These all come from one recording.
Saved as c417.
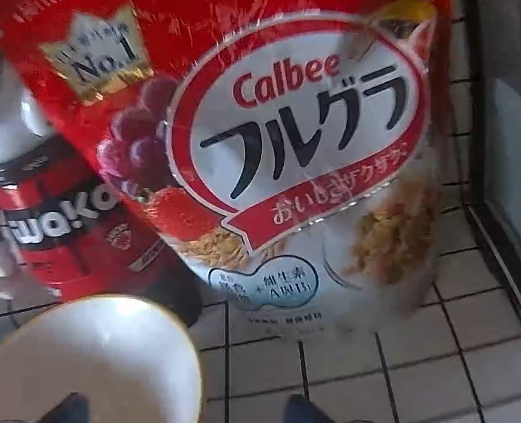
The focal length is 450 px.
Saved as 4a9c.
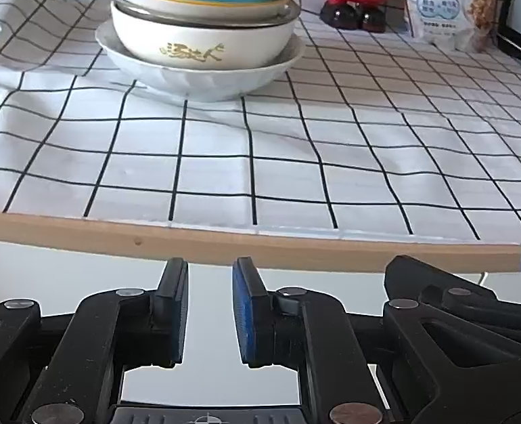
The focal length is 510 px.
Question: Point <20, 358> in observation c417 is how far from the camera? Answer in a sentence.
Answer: The camera sees point <20, 358> in observation c417 at a depth of 0.23 m.

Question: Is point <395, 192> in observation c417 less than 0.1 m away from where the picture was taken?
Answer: no

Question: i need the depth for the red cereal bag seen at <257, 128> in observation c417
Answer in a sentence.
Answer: In camera coordinates, the red cereal bag seen at <257, 128> in observation c417 has a depth of 0.21 m.

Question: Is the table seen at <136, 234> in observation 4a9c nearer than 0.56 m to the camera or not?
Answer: yes

